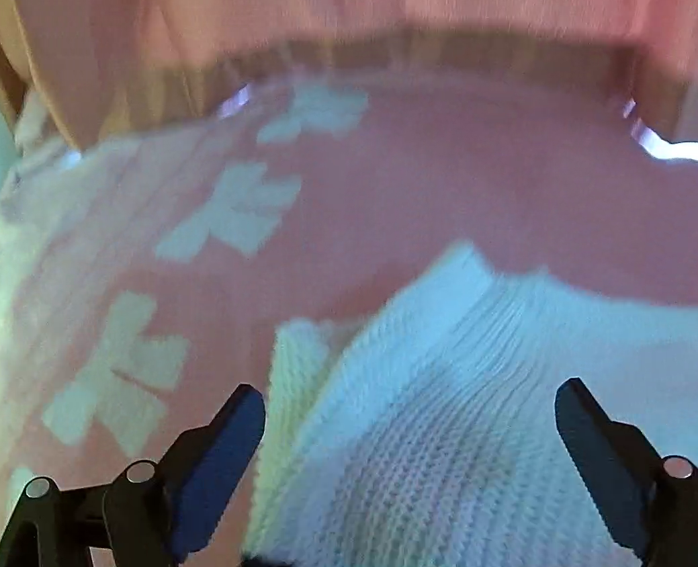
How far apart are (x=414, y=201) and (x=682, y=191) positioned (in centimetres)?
22.5

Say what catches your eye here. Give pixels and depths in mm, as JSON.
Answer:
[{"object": "pink cover", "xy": [543, 183], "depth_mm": 272}, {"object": "white knit sweater", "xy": [476, 471], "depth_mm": 154}]

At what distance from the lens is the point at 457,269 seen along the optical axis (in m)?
0.223

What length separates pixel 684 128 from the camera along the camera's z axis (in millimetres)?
267

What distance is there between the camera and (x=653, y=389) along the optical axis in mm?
164

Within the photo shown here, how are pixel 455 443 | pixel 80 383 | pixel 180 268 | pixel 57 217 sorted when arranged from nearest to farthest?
pixel 455 443
pixel 80 383
pixel 180 268
pixel 57 217

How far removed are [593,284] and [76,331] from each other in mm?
342

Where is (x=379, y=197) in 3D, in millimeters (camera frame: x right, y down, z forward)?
(21, -60, 284)

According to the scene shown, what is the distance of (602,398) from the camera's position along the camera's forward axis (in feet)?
0.550

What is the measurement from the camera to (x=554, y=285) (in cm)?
21.5

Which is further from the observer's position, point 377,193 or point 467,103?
point 467,103

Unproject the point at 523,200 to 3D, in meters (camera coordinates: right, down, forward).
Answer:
(0.119, -0.057, 0.263)

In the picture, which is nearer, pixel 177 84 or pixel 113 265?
pixel 113 265

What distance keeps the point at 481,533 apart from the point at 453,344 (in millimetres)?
93

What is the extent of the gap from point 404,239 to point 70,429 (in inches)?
9.62

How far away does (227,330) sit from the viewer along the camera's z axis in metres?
0.232

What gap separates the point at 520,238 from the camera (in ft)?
0.794

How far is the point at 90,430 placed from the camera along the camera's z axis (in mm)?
200
